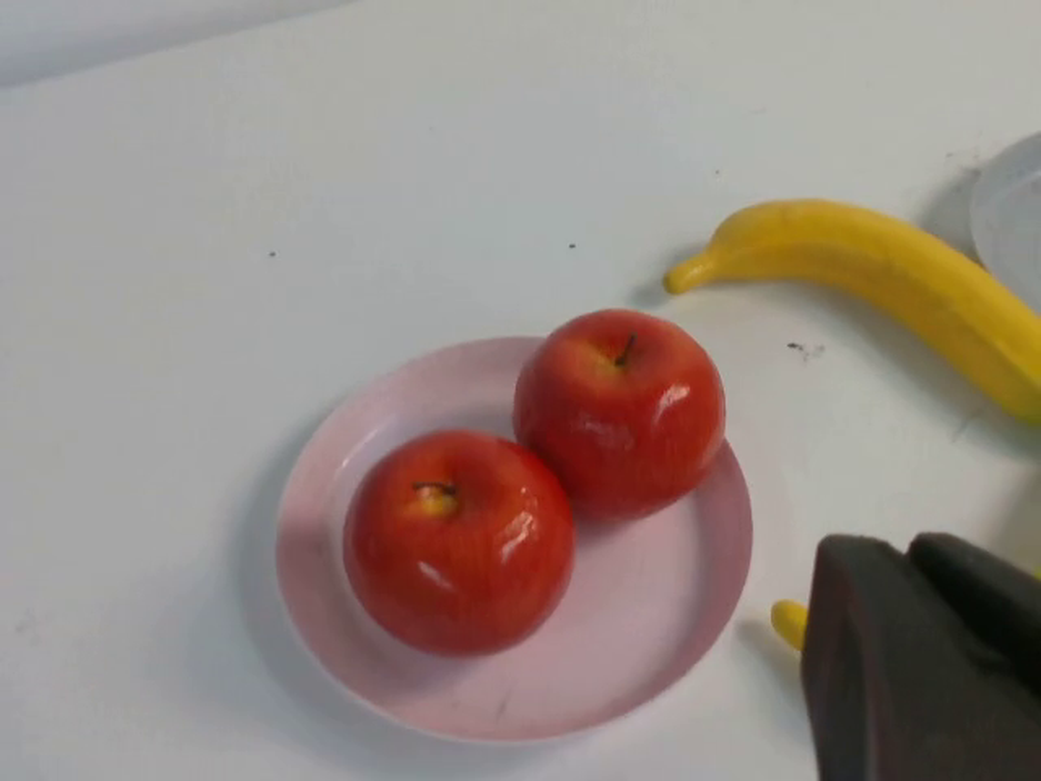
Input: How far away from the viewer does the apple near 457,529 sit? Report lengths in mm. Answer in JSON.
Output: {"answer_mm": 314}
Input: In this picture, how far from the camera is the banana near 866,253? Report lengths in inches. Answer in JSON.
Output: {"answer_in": 17.5}
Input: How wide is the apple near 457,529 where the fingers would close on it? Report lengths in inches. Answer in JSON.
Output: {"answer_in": 3.0}
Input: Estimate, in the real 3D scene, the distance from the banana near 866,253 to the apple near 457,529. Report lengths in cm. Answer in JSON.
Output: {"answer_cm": 24.4}
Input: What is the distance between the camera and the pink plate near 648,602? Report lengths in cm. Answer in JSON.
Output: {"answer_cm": 37.3}
